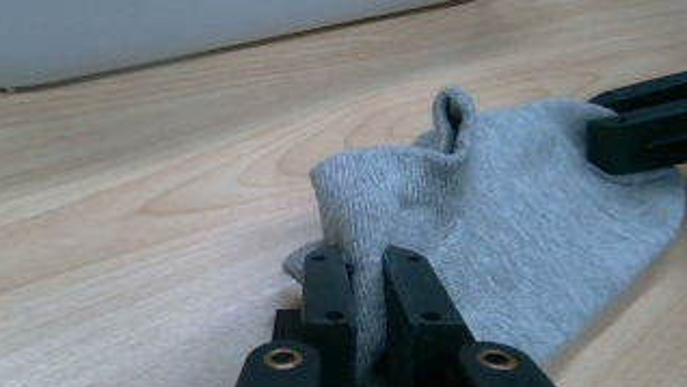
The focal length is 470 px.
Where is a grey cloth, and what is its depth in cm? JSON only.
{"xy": [539, 232], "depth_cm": 13.5}
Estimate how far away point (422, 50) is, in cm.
22.6
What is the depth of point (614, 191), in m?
0.173
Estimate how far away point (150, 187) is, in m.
0.140
